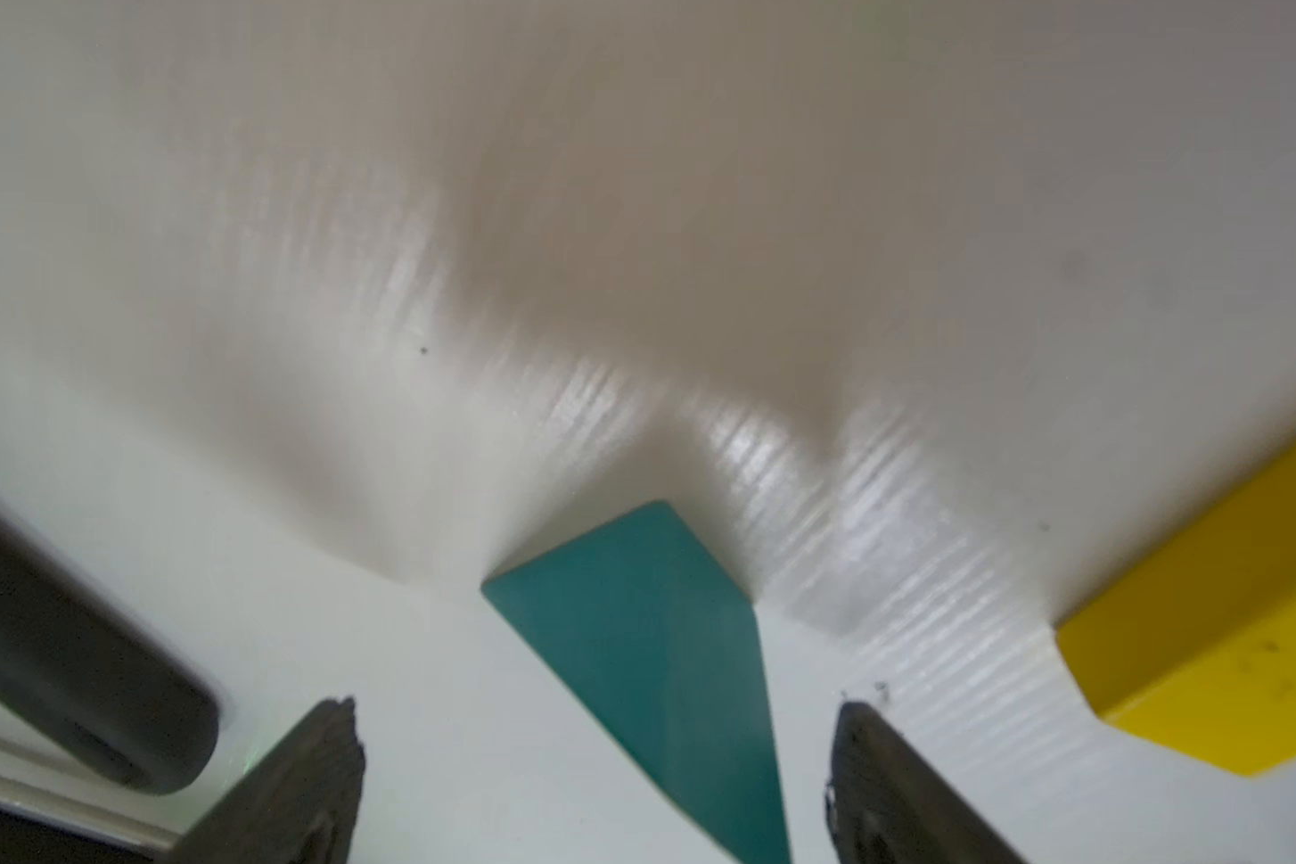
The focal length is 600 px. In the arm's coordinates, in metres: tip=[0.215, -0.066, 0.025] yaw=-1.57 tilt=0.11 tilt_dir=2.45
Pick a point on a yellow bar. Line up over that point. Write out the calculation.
Yellow bar: at (1275, 629)
Spot straight below the gripper: (601, 629)
Offset right in the picture ≈ 0.086 m
Offset up in the picture ≈ 0.030 m
Picture right, in the arm's axes = (cos(yaw), sin(yaw)) = (cos(-1.57), sin(-1.57)) = (0.001, -1.000)
Picture up, in the arm's axes = (-sin(yaw), cos(yaw)) = (1.000, 0.001)
Move = offset right · picture right + offset up · picture up = 0.086 · (0.001, -1.000) + 0.030 · (1.000, 0.001) = (0.030, -0.086) m
New position = tip + move = (0.215, -0.066) + (0.030, -0.086) = (0.245, -0.152) m
Distance to move = √(0.030² + (-0.086)²) = 0.091 m
Lined up already (within 0.02 m)? 0.091 ≥ 0.02, so no
